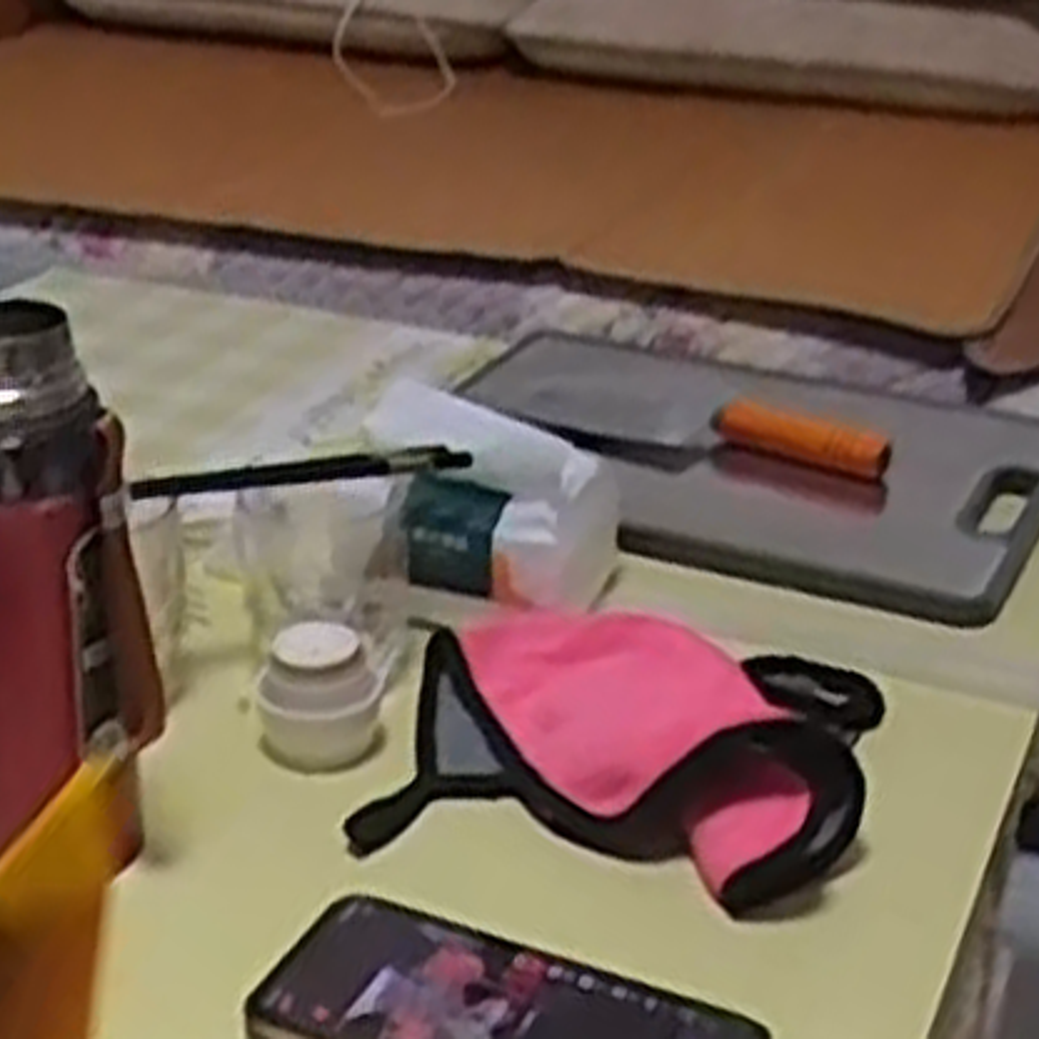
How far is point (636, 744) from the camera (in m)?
0.73
